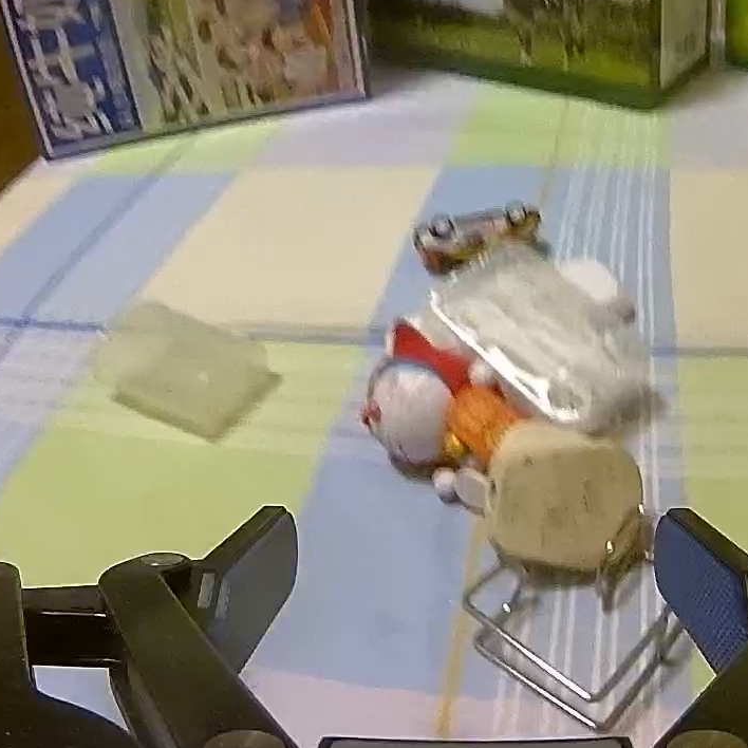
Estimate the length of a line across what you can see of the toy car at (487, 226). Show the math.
True span ≈ 6.3 cm
Edge pixels: (419, 253), (534, 208)
Span in pixels = √((534 - 419)² + (253 - 208)²) = 123 px
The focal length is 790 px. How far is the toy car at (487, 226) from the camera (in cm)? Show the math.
Depth = focal length · true span / span in pixels = 790 · 6.3 / 123 = 40.5 cm
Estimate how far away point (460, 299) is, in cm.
32.6
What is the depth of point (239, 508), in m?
0.298
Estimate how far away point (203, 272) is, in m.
0.435
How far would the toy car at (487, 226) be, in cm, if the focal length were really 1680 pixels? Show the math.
Depth = focal length · true span / span in pixels = 1680 · 6.3 / 123 = 86.0 cm
